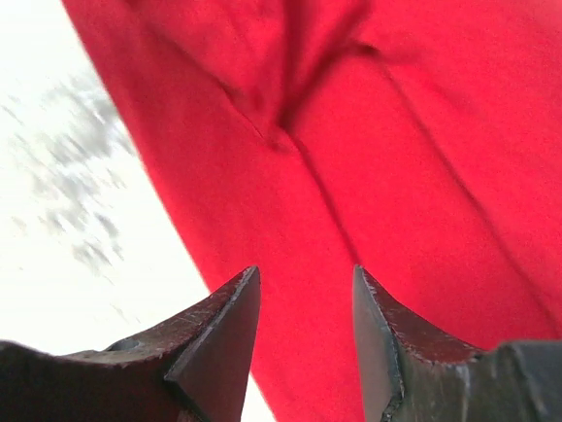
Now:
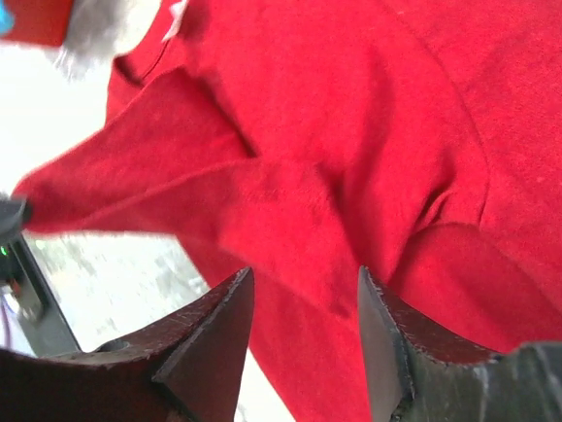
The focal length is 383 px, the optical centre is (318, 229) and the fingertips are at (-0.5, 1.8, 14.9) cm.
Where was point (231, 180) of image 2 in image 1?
out of view
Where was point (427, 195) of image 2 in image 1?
[348, 17]
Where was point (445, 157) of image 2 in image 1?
out of view
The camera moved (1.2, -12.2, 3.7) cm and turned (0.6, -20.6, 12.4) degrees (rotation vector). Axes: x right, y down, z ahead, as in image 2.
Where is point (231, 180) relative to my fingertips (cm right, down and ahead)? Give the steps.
In image 1: out of view, so can't triangulate
Depth ≈ 19.4 cm
Right of the camera = (x − centre x) × depth / focal length = (231 − 318) × 19.4 / 383 = -4.4 cm
Down from the camera = (y − centre y) × depth / focal length = (180 − 229) × 19.4 / 383 = -2.5 cm
Offset = (right, down, depth) − fingertips = (-4.4, -2.5, 19.4) − (-0.5, 1.8, 14.9) = (-3.9, -4.3, 4.5) cm
Between the fingers? no
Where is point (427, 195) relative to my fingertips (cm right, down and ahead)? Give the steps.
In image 1: (348, 17)
Lens distortion: small
With the camera's turn undone = (348, 17) rotated by (-0.6, 20.6, -12.4) degrees = (443, -11)
Parallax in y = -11 − 195 = -206 px
Pixels from centre = -11 − 229 = -240 px
Depth = (focal length × move down − pixels from centre × move ahead) / parallax = (383 × (-12.2) − (-240) × 3.7) / (-206) = (-4672.6 − (-888)) / (-206) = -3784.6 / (-206) = 18.4 cm
Right of the camera = (x − centre x) × depth / focal length = (427 − 318) × 18.4 / 383 = 5.2 cm
Down from the camera = (y − centre y) × depth / focal length = (195 − 229) × 18.4 / 383 = -1.6 cm
Offset = (right, down, depth) − fingertips = (5.2, -1.6, 18.4) − (-0.5, 1.8, 14.9) = (5.7, -3.4, 3.5) cm
Between the fingers? no
